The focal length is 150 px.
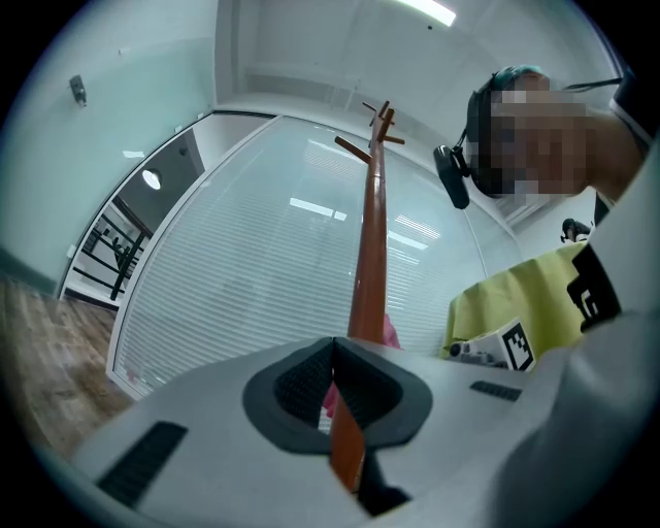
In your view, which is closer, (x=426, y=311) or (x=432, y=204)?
(x=426, y=311)

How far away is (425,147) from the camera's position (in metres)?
1.594

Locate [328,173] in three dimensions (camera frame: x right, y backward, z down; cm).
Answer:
(-1.2, -85.3, -54.3)

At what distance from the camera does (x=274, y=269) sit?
57.2cm

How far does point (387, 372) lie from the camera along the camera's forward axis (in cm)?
6.4

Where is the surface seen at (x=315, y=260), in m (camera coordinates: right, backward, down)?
(-0.062, -0.618, -0.015)

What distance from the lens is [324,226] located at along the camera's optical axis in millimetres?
696

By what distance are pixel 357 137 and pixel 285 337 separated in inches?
64.15

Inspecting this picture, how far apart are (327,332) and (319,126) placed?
1585 mm

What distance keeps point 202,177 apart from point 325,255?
81.4cm

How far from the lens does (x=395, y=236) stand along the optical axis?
2.519ft

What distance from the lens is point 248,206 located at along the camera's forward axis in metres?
0.641

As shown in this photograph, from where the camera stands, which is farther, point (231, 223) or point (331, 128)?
point (331, 128)

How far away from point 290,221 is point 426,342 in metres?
0.810

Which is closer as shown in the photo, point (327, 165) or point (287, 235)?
point (287, 235)

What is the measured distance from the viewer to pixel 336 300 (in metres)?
0.570

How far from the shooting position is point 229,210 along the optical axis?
61.5cm

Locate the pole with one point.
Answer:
(370, 248)
